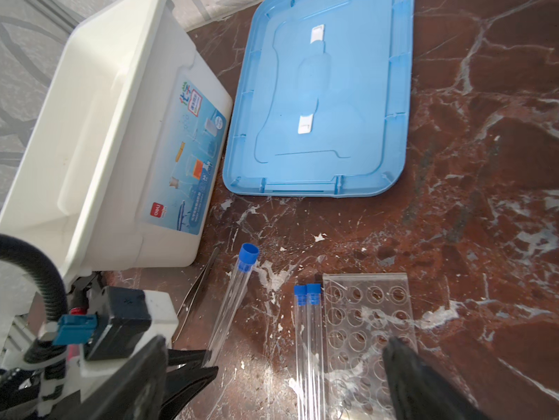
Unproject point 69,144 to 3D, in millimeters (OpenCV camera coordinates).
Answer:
(-333, -97, 365)

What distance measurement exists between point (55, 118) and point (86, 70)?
3.56 inches

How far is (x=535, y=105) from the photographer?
0.230 m

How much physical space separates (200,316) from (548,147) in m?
0.422

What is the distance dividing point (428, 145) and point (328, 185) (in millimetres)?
112

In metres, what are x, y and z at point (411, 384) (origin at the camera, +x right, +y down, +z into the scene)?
(0.042, 0.052, 0.076)

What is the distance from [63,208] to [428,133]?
51.8 cm

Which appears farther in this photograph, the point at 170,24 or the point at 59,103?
the point at 59,103

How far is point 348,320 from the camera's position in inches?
9.93

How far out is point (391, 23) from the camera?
0.308 m

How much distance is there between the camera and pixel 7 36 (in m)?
0.540

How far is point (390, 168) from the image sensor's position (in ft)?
0.872

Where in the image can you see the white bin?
[109, 127]

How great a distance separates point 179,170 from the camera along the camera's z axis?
0.308 m

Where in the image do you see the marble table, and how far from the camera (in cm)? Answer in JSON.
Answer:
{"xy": [508, 218], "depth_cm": 21.8}

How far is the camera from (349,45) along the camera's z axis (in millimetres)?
328

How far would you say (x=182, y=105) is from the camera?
304 mm

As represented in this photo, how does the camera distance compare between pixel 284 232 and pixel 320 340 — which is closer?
pixel 320 340

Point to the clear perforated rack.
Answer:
[367,327]

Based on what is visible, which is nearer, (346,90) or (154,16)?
(154,16)
